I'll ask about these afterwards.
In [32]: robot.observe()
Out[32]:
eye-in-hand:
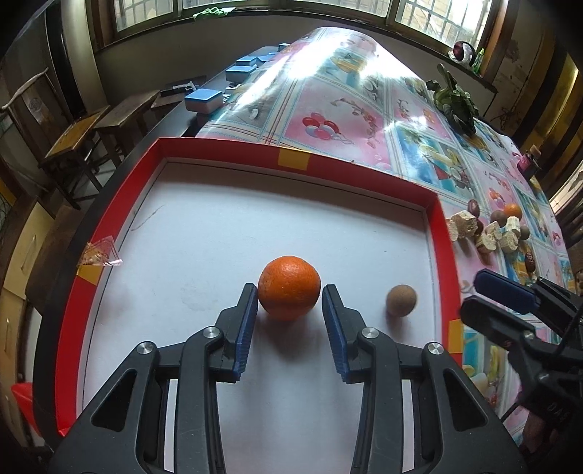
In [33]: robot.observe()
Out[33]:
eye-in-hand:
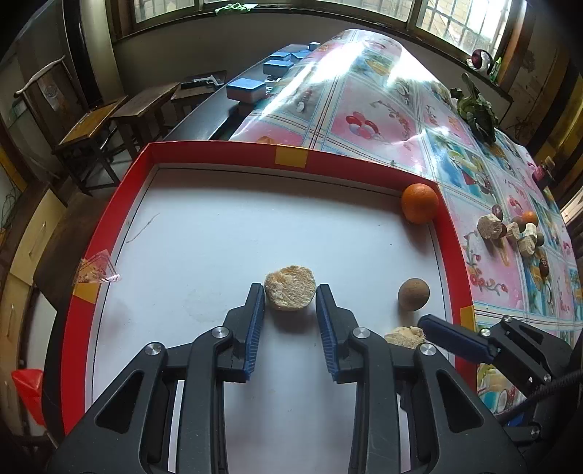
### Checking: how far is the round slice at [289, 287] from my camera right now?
The round slice at [289, 287] sits about 0.118 m away.

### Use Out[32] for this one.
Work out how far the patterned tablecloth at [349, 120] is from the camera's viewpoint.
0.252 m from the camera.

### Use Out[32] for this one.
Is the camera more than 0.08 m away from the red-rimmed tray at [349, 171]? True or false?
True

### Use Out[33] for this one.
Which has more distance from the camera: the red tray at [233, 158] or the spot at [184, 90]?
That would be the spot at [184, 90].

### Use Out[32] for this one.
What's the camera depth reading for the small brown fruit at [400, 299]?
It's 0.127 m away.

